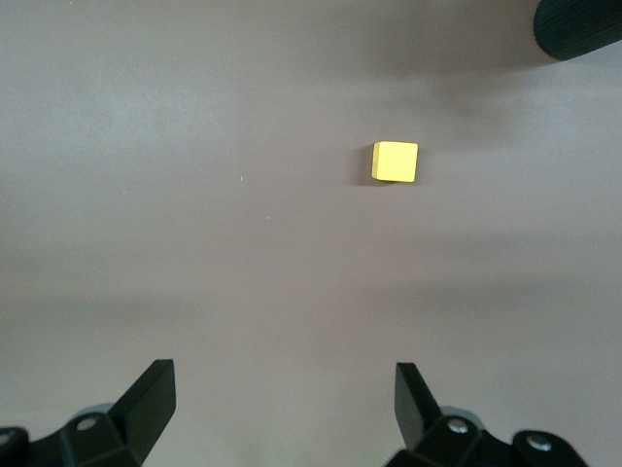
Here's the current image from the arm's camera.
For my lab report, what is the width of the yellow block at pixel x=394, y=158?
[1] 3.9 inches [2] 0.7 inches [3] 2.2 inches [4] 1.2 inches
3
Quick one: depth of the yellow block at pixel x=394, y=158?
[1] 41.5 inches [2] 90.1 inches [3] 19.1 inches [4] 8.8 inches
3
